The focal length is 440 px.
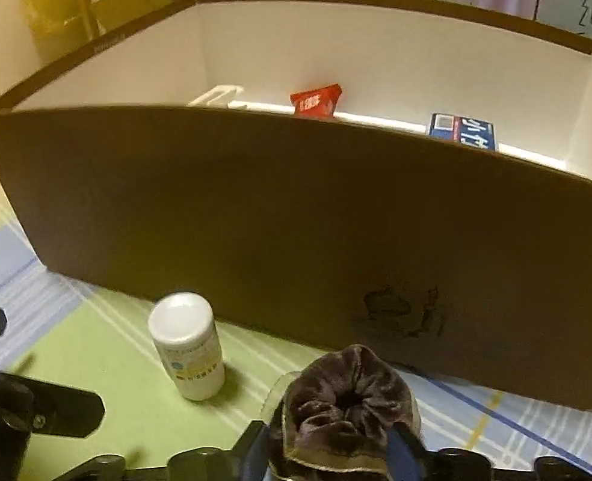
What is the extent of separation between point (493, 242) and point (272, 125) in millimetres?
81

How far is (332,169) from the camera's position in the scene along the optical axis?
14.5 cm

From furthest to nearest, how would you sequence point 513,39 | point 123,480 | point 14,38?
point 14,38, point 513,39, point 123,480

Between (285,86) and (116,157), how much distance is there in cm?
25.7

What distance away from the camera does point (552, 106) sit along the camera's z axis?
318mm

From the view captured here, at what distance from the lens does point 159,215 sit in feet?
0.628

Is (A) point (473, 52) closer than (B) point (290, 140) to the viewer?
No

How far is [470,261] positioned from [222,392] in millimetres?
128

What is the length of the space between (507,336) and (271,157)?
0.377ft

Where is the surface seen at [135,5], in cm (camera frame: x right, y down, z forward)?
(-40.0, -60.5, 97.3)

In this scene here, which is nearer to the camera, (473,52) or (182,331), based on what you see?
(182,331)

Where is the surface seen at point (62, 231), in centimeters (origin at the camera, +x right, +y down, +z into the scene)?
(-13.0, -1.0, 23.0)

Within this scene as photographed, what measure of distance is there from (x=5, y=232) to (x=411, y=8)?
365mm

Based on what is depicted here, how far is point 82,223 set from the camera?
0.218 metres

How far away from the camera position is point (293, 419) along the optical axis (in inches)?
5.69

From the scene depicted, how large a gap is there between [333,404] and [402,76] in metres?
0.297

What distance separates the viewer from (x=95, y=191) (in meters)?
0.197

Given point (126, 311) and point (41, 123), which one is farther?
point (126, 311)

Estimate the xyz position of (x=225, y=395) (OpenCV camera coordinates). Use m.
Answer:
(-0.034, 0.072, 0.202)

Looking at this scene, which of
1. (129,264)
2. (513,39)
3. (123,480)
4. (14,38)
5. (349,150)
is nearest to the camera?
(123,480)

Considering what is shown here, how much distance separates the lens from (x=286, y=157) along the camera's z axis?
149 millimetres

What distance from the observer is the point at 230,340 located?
0.226 meters

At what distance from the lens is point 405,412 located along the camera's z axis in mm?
139
